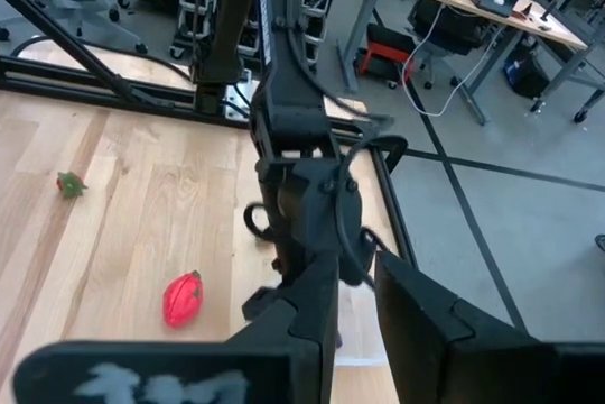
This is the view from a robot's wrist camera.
(1) Verify: width of the red tomato at <182, 295> > 0.065 m?
Solution: No.
